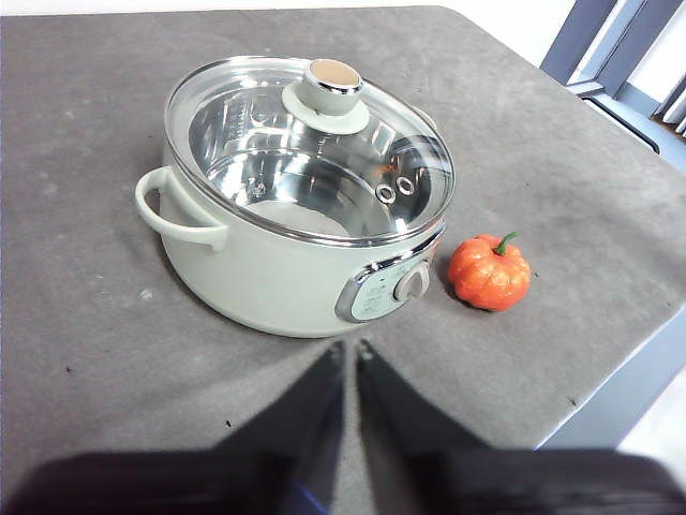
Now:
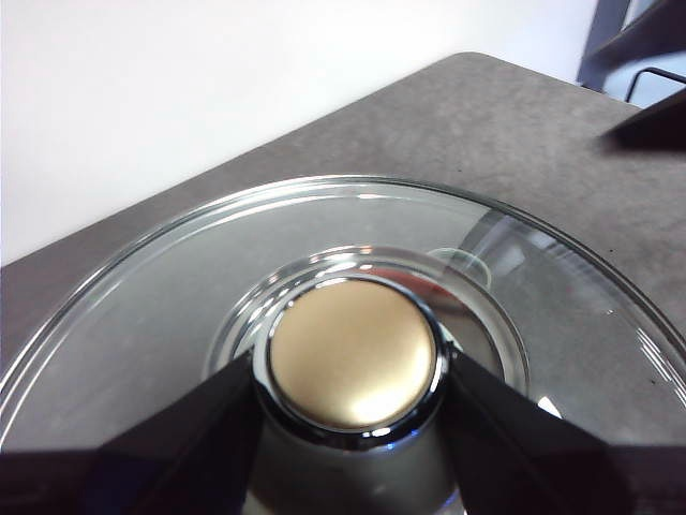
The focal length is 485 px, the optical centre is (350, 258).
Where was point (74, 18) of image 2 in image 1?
out of view
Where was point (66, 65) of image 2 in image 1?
out of view
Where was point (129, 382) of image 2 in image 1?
out of view
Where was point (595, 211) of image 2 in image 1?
[522, 155]
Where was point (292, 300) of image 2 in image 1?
moved
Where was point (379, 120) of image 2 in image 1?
[358, 30]
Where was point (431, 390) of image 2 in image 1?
moved
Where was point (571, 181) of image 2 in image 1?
[510, 129]
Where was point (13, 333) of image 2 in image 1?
out of view
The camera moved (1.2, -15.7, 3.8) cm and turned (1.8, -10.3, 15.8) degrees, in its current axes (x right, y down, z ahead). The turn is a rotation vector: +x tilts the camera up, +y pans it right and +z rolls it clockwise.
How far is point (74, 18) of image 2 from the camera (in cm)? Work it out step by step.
In image 1: out of view, so can't triangulate
Depth by eye ~ 57.0 cm
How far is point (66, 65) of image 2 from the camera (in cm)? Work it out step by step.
In image 1: out of view, so can't triangulate
Depth by eye ~ 59.0 cm
